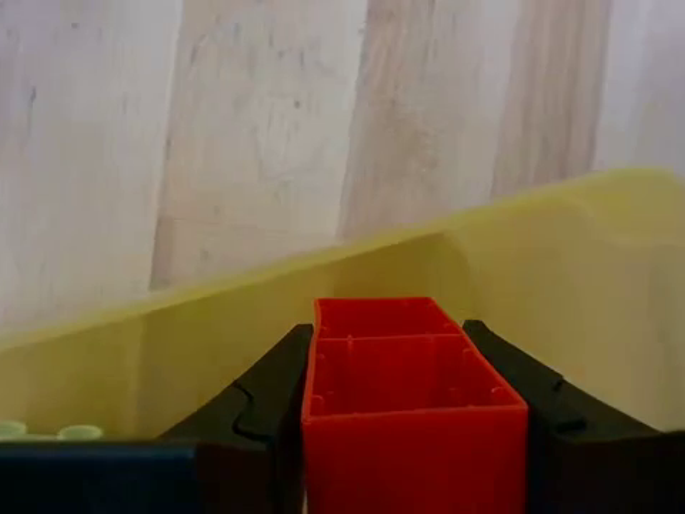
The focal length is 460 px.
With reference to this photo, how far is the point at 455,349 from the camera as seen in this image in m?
0.093

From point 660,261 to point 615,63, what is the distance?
64 mm

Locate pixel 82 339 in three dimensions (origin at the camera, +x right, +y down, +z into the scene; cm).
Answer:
(-6.4, 2.0, 11.2)

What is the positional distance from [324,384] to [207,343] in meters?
0.049

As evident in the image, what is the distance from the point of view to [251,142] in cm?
11.7

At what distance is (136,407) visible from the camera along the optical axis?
0.116 metres

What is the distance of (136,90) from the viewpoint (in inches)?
4.33

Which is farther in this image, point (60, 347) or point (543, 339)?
point (543, 339)

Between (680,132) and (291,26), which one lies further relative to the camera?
(680,132)

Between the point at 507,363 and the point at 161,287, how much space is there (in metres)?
0.082

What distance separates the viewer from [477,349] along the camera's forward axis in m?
0.090

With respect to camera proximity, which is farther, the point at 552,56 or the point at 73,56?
the point at 552,56

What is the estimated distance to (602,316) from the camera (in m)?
0.145

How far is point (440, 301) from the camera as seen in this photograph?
0.432 ft

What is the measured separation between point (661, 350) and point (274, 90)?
0.147 meters

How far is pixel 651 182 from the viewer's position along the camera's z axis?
146 mm

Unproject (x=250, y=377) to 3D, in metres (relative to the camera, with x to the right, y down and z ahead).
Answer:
(-0.016, 0.020, 0.077)
